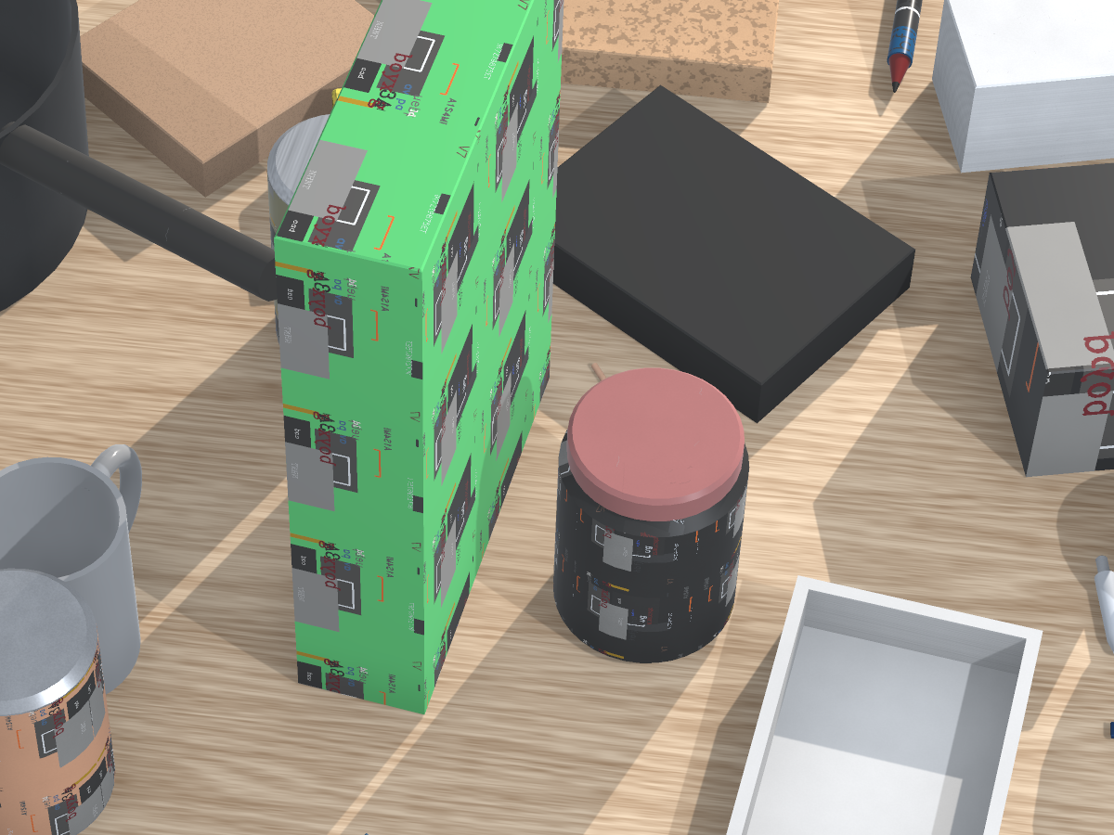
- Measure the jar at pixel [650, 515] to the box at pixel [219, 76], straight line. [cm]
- Approximately 41cm.
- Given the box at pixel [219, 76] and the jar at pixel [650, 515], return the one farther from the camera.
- The box.
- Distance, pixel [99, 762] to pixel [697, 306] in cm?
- Approximately 38cm.
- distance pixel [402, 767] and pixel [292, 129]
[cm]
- Approximately 30cm.
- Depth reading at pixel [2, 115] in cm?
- Approximately 176cm.
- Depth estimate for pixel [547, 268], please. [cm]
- Approximately 159cm.
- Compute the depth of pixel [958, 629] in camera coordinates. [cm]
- Approximately 154cm.
